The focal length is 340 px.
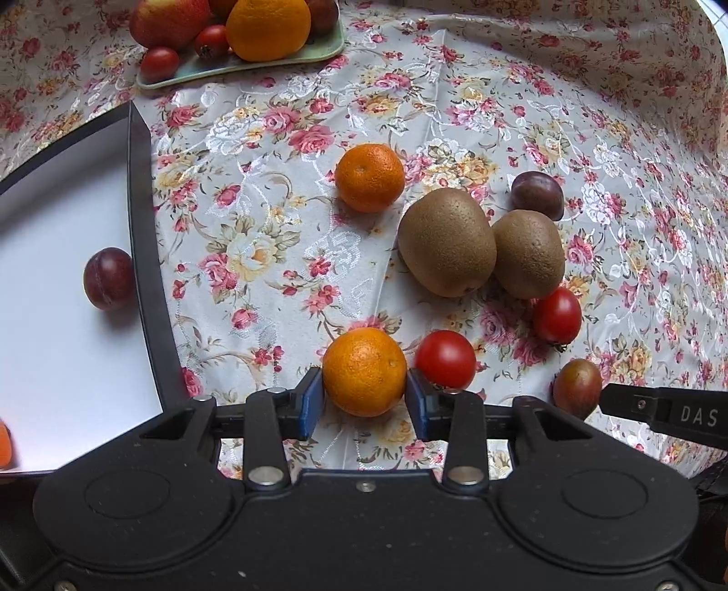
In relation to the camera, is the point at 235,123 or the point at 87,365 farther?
the point at 235,123

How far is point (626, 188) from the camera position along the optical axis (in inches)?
9.62

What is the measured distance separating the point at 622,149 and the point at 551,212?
19.0cm

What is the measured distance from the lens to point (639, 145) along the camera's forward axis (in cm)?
27.1

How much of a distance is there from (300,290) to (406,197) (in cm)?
8.8

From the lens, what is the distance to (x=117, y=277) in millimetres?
145

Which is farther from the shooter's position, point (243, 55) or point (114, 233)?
point (243, 55)

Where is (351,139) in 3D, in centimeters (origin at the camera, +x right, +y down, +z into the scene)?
(-1.1, -10.6, 21.2)

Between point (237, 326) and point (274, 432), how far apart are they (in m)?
0.11

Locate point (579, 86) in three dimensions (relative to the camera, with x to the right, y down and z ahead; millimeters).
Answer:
(242, -240, 276)

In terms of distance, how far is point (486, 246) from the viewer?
6.32 inches

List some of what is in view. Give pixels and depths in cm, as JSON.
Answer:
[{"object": "red tomato", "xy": [445, 359], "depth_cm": 16.0}, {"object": "dark plum", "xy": [537, 196], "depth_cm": 19.4}, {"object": "tangerine", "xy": [364, 371], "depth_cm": 13.5}]

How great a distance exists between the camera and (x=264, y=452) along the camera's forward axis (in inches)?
2.68

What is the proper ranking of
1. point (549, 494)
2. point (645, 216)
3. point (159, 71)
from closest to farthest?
point (549, 494)
point (159, 71)
point (645, 216)

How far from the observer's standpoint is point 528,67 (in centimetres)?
26.3

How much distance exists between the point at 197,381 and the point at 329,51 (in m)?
0.27

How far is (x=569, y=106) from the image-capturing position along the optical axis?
0.26 m

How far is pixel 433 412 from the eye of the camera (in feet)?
0.33
